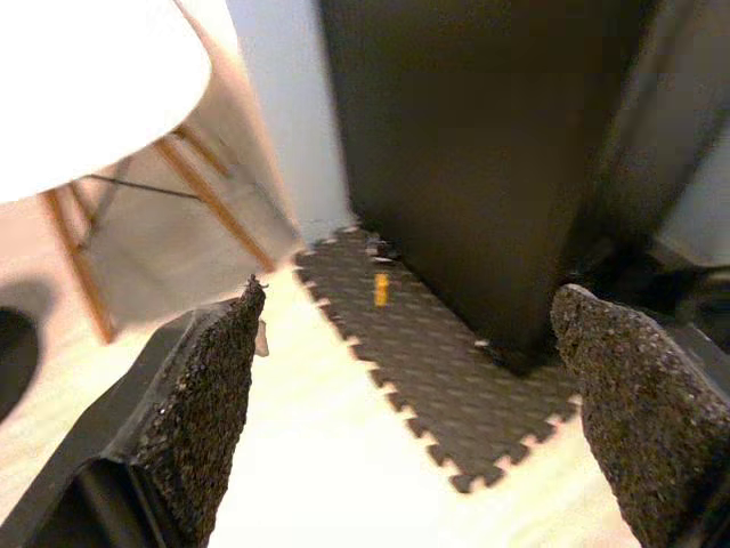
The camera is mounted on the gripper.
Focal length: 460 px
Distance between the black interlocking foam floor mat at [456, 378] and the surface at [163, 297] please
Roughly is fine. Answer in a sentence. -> They're about 661mm apart.
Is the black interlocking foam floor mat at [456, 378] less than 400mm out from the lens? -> no
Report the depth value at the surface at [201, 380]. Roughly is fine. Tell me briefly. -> Close to 73mm.
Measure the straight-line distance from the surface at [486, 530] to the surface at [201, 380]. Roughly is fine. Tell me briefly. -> ~739mm
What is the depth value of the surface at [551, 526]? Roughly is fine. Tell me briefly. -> About 669mm from the camera.
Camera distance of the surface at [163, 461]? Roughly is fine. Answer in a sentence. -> I'd say 62mm.
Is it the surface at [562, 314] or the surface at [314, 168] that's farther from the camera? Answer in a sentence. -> The surface at [314, 168] is deeper.
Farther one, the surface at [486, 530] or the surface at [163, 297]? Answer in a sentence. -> The surface at [163, 297] is deeper.
